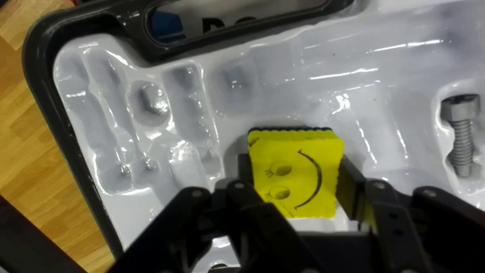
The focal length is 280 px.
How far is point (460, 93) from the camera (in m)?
0.157
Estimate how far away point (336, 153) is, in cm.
14.9
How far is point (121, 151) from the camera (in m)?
0.190
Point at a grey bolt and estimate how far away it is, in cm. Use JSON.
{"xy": [461, 137], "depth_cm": 16.3}
